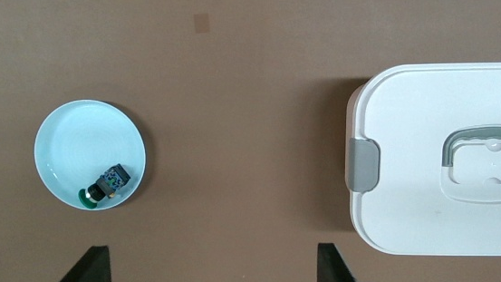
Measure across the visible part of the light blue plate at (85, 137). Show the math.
Actual size ≈ 18.6 cm
Edges: (34, 155), (145, 155)
Size in pixels = 145 − 34 = 111 px
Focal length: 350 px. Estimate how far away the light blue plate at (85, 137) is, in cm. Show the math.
Distance = focal length × actual size ÷ size in pixels = 350 × 18.6 ÷ 111 = 58.6 cm
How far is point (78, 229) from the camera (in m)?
0.61
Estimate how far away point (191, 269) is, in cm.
61.1
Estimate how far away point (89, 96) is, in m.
0.58
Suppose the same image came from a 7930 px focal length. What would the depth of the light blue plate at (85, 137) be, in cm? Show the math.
Distance = focal length × actual size ÷ size in pixels = 7930 × 18.6 ÷ 111 = 1328.8 cm
